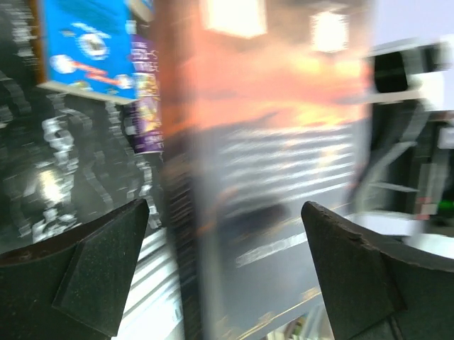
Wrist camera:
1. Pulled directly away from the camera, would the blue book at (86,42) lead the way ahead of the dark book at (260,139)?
Yes
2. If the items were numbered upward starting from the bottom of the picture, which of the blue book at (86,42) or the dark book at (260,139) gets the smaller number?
The dark book
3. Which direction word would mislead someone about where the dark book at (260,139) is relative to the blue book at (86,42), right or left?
Left
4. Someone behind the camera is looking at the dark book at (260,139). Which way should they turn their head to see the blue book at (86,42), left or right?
Left
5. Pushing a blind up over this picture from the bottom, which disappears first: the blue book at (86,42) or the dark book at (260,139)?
The dark book
